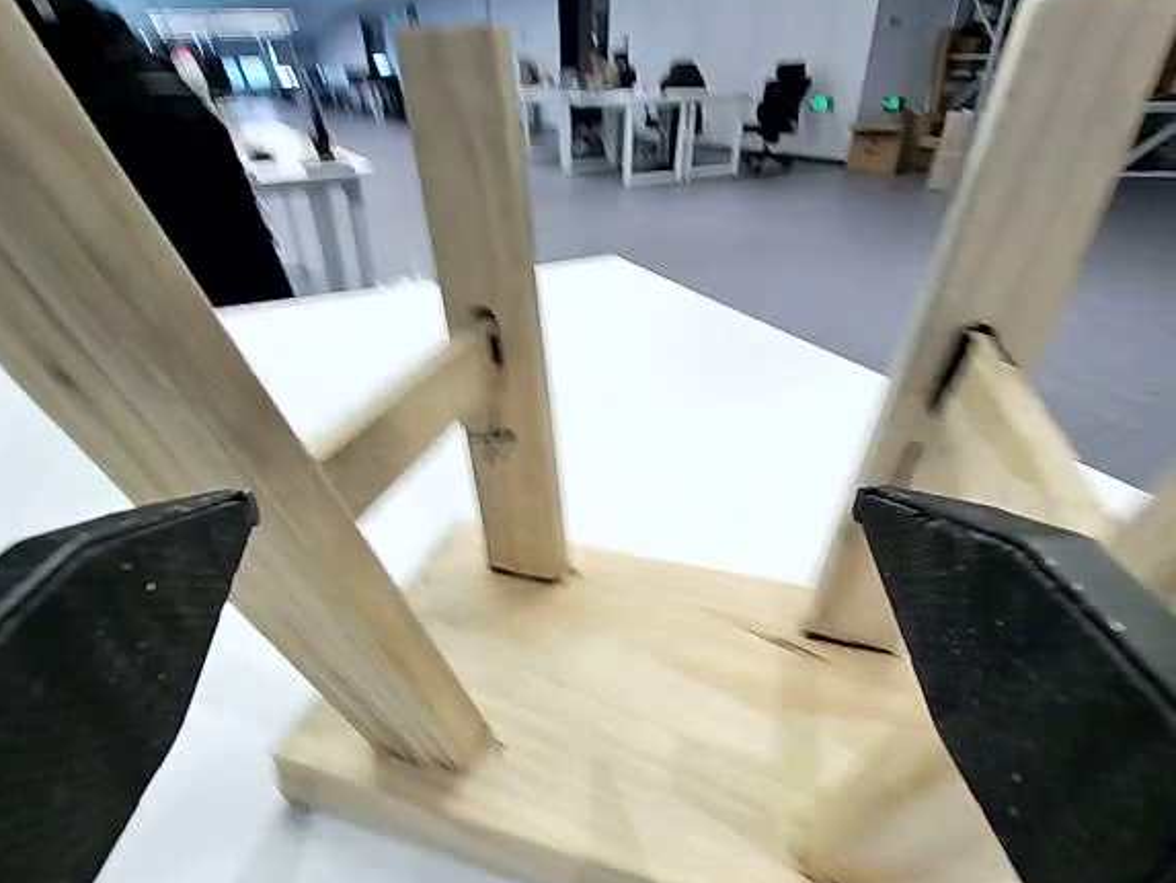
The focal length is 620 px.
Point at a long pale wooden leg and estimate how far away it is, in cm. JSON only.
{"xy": [462, 97], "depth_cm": 18.4}
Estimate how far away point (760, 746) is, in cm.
22.1
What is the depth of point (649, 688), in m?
0.243
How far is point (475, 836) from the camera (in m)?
0.197
